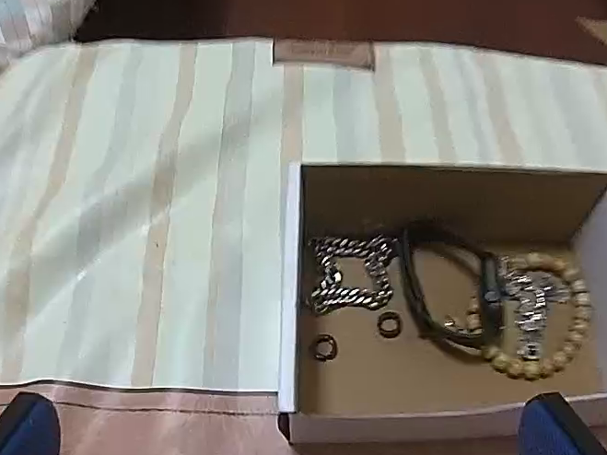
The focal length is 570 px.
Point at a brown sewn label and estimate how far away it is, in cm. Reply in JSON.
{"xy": [340, 53], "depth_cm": 40.3}
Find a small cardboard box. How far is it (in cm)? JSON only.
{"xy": [386, 390], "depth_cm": 28.1}
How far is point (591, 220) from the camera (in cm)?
29.3
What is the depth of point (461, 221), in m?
0.305
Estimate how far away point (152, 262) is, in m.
0.320
